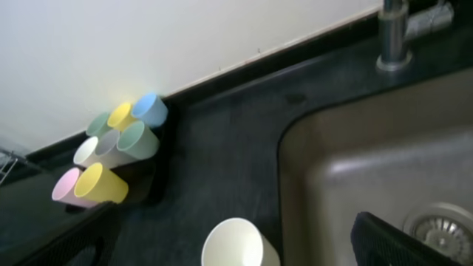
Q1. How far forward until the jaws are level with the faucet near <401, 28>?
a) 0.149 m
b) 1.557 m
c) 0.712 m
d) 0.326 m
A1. d

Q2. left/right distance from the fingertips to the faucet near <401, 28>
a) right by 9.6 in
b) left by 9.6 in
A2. a

